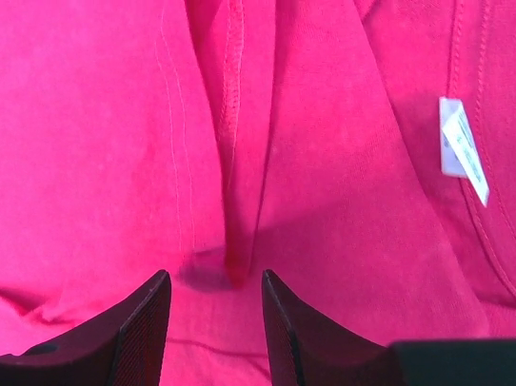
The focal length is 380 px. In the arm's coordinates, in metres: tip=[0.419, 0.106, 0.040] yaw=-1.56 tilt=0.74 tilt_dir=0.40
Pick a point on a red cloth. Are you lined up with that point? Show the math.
Red cloth: at (110, 142)
Spot straight below the gripper: (229, 266)
Offset right in the image ≈ -0.058 m
Offset up in the image ≈ 0.055 m
Image right, in the arm's axes = (cos(yaw), sin(yaw)) = (cos(-1.56), sin(-1.56)) = (0.011, -1.000)
Image up, in the arm's axes = (-sin(yaw), cos(yaw)) = (1.000, 0.011)
Move = offset right × image right + offset up × image up = -0.058 × (0.011, -1.000) + 0.055 × (1.000, 0.011) = (0.054, 0.059) m
Goal = tip + move = (0.419, 0.106) + (0.054, 0.059) = (0.473, 0.165) m
Length of the move = √(0.054² + 0.059²) = 0.080 m
Lined up (within 0.02 m)? 0.080 ≥ 0.02, so no
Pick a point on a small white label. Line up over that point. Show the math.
Small white label: at (460, 159)
Spot straight below the gripper: (229, 266)
Offset right in the image ≈ 0.079 m
Offset up in the image ≈ 0.046 m
Image right, in the arm's axes = (cos(yaw), sin(yaw)) = (cos(-1.56), sin(-1.56)) = (0.011, -1.000)
Image up, in the arm's axes = (-sin(yaw), cos(yaw)) = (1.000, 0.011)
Move = offset right × image right + offset up × image up = 0.079 × (0.011, -1.000) + 0.046 × (1.000, 0.011) = (0.047, -0.078) m
Goal = tip + move = (0.419, 0.106) + (0.047, -0.078) = (0.466, 0.028) m
Length of the move = √(0.047² + (-0.078)²) = 0.091 m
Lined up to begin with (within 0.02 m)? 0.091 ≥ 0.02, so no
